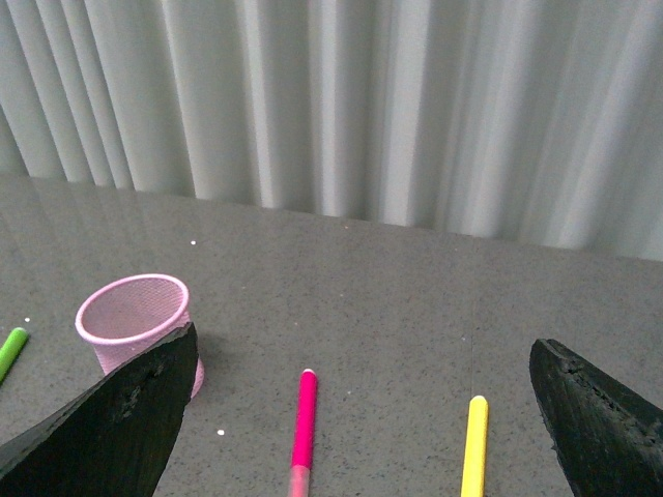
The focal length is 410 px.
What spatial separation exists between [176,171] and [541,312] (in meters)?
0.66

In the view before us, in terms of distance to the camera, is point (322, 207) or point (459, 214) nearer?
point (459, 214)

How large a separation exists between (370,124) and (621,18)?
33.2cm

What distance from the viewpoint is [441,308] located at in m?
0.49

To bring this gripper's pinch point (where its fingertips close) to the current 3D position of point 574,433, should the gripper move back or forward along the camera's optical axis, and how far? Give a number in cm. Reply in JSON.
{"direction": "back", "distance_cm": 1.7}

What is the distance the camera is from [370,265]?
1.887ft

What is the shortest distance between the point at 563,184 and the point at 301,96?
16.40 inches

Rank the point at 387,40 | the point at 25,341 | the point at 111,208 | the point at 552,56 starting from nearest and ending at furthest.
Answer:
the point at 25,341 → the point at 552,56 → the point at 387,40 → the point at 111,208

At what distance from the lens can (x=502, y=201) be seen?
0.62 m

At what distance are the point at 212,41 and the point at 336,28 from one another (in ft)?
0.67

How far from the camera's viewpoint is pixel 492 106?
0.57 metres

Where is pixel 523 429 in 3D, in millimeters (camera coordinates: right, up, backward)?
(166, -152, -353)

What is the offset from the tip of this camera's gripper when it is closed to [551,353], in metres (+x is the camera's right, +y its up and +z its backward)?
(0.041, 0.000, 0.009)

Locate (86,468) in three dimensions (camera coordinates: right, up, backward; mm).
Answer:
(-38, -33, -63)

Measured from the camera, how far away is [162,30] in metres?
0.64

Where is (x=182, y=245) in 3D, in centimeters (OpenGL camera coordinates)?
(-22.3, 1.2, -61.7)

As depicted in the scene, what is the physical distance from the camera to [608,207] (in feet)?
1.95

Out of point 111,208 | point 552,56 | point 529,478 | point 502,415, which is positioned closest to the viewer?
point 529,478

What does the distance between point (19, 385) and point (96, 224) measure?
0.34m

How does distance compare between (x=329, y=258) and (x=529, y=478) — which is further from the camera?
(x=329, y=258)

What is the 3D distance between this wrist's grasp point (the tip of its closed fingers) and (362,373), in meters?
0.32

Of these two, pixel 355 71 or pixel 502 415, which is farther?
pixel 355 71

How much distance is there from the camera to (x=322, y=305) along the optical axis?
19.58 inches

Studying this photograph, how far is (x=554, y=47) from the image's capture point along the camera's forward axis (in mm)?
523

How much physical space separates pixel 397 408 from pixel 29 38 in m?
0.83

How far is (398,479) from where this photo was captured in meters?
0.32

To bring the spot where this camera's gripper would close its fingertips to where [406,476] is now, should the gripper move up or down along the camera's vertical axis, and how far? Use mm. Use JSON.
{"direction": "down", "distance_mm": 151}
